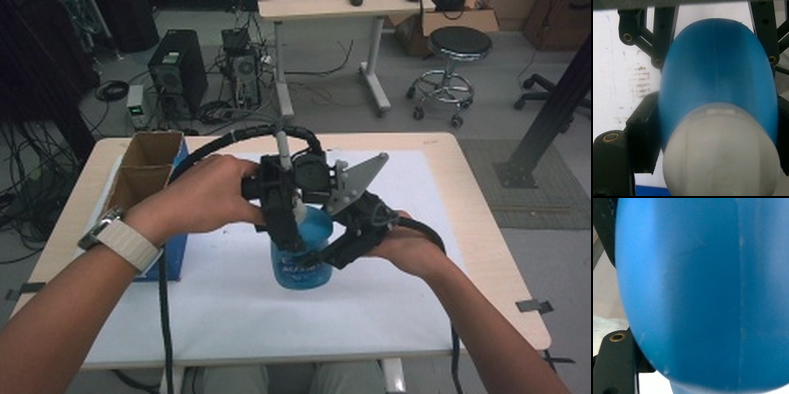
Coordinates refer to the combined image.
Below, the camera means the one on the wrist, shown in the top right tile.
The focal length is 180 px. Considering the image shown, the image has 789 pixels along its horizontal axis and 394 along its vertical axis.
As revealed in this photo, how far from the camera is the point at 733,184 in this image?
0.055 m

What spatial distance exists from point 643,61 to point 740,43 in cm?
30.1

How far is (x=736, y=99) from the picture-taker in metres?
0.070

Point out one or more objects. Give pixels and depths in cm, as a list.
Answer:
- white cap [721, 155]: 5.5 cm

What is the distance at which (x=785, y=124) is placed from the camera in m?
0.079

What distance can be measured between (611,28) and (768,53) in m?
0.351

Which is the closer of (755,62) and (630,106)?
(755,62)

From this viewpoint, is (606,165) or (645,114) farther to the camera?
(645,114)

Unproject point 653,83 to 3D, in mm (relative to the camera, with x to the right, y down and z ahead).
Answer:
(-74, -29, 358)

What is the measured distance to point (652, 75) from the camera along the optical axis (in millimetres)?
356

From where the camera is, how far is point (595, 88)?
1.247 ft

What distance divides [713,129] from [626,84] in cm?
34.4

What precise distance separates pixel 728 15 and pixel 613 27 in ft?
0.737

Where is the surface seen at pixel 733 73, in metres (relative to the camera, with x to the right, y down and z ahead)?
(0.018, -0.010, 0.075)

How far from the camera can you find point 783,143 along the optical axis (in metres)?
0.082

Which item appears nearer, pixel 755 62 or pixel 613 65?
pixel 755 62

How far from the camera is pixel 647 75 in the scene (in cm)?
35.8

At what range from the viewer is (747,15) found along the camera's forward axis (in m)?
0.314
